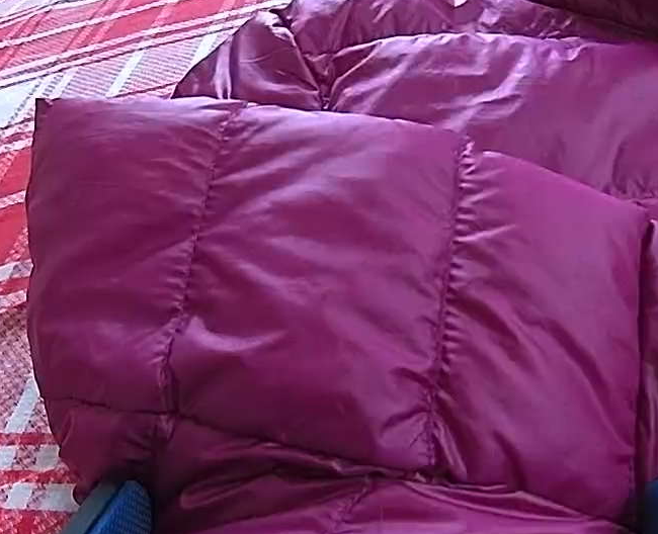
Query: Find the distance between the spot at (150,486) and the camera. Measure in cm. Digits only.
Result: 10.4
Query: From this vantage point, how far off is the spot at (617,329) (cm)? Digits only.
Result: 10.5
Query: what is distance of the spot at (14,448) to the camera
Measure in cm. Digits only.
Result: 14.4
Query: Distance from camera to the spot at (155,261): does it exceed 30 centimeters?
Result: No
